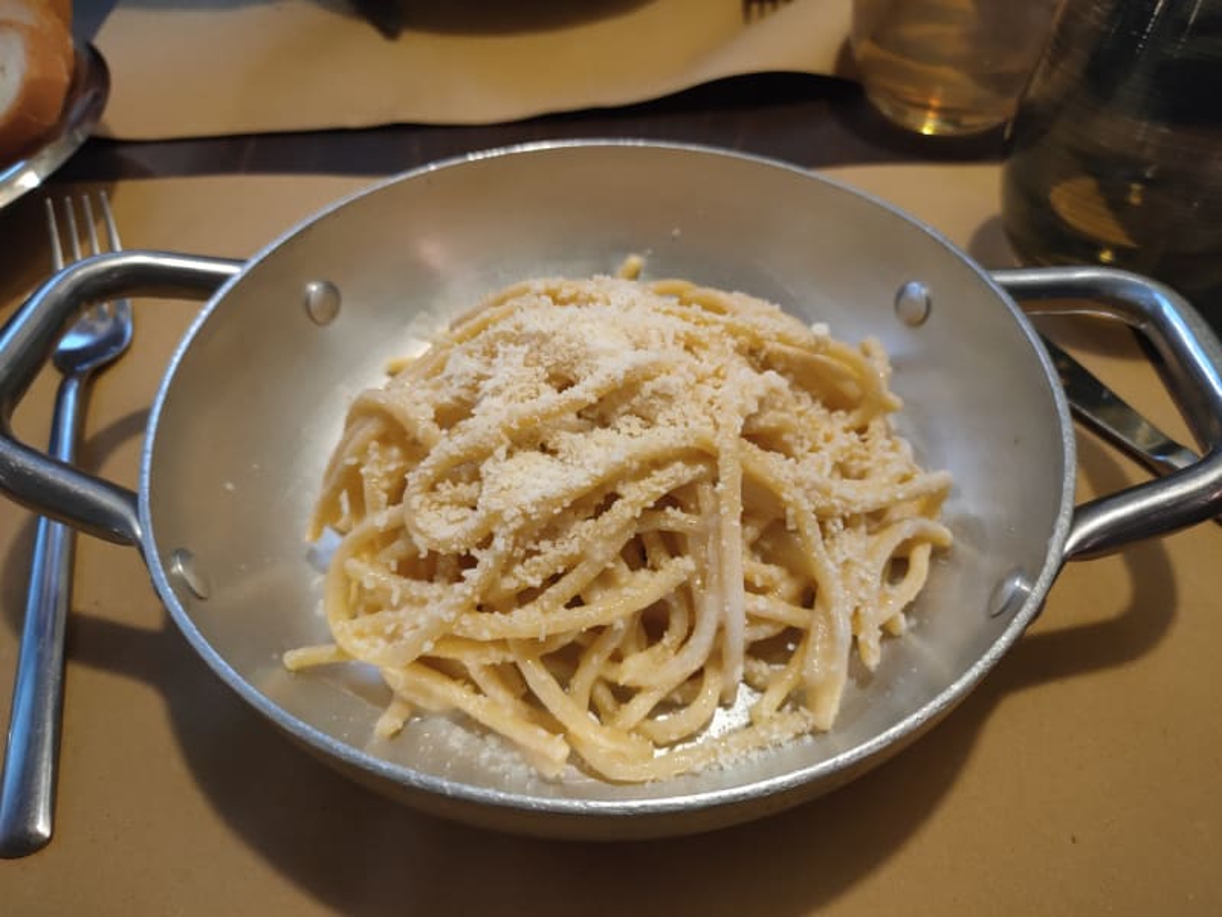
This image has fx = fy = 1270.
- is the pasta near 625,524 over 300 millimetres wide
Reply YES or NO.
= NO.
